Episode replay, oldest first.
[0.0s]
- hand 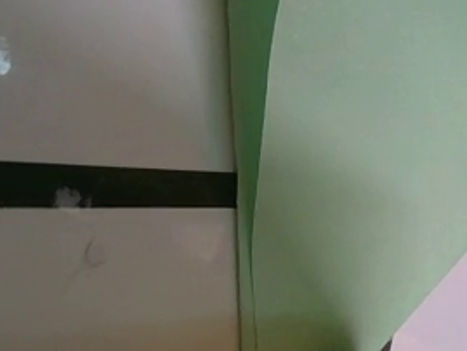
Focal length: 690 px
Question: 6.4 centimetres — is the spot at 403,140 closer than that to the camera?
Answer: No.

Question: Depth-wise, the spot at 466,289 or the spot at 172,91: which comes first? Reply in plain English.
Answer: The spot at 172,91 is in front.

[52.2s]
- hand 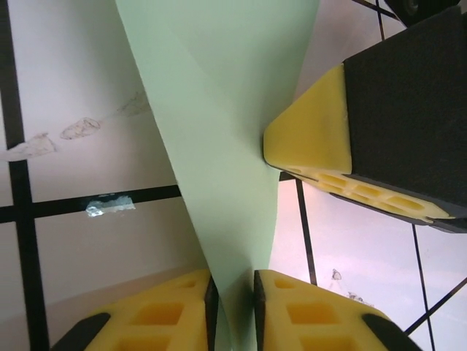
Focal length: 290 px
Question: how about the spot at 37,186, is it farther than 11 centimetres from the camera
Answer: No.

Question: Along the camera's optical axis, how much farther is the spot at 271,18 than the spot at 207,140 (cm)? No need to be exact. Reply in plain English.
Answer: Around 3 centimetres deeper.

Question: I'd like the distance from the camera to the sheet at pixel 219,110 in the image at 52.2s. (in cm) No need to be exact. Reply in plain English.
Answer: Approximately 10 centimetres.

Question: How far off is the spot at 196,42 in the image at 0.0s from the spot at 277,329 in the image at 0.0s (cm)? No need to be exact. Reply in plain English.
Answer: Around 4 centimetres, point to point.

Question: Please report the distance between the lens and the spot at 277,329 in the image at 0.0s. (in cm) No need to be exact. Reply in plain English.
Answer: It's about 9 centimetres away.

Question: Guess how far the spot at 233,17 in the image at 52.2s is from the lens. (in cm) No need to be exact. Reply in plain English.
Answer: 11 centimetres or so.

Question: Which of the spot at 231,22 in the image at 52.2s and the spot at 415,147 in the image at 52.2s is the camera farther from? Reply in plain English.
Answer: It would be the spot at 231,22 in the image at 52.2s.

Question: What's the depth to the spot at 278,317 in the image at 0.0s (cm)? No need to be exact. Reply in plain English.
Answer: I'd estimate 9 centimetres.

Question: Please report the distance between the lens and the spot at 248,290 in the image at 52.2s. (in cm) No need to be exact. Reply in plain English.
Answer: About 10 centimetres from the camera.

